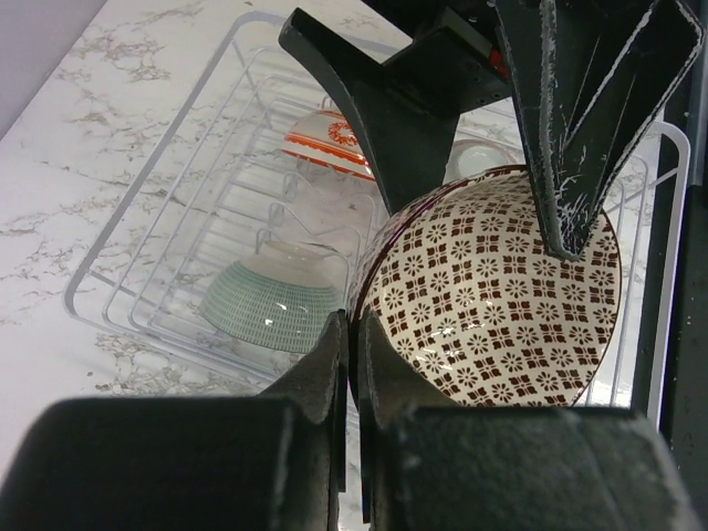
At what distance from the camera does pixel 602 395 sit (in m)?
0.385

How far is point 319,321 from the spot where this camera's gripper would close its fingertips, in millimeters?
153

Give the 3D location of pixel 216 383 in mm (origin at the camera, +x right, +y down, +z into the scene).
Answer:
(-130, 104, 388)

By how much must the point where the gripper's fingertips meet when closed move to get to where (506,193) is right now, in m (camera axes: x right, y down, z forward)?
(0.057, -0.047, 0.015)

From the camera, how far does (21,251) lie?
0.433m

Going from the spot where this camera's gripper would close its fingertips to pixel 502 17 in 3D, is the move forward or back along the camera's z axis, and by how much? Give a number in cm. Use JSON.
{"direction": "back", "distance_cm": 2.7}

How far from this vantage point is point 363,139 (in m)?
0.208

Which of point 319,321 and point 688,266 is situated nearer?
point 319,321

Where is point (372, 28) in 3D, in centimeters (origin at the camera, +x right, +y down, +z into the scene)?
(1.4, -29.9, 53.8)

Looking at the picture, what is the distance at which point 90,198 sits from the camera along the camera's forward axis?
454 mm

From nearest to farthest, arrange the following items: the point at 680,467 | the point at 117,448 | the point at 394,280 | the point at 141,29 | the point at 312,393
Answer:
the point at 117,448 → the point at 312,393 → the point at 394,280 → the point at 680,467 → the point at 141,29

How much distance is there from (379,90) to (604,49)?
10.1 cm

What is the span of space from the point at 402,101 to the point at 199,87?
0.780 feet

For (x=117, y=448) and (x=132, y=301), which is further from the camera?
(x=132, y=301)

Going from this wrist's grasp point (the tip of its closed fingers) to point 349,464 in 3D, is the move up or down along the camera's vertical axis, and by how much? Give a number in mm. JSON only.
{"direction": "down", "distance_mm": 25}

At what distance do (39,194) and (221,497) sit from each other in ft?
1.798

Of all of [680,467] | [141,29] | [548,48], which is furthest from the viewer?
[141,29]

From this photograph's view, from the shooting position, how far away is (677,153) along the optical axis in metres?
0.473

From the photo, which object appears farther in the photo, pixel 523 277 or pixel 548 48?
pixel 523 277

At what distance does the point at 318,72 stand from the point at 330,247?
0.787 ft

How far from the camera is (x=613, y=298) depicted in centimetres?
17.1

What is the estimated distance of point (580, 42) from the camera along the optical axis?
13.1 centimetres

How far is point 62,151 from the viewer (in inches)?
18.71

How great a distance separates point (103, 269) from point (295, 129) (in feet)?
0.804

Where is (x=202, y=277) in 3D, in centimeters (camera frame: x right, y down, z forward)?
(-15.4, 1.0, 42.4)

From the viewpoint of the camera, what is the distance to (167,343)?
1.313 feet
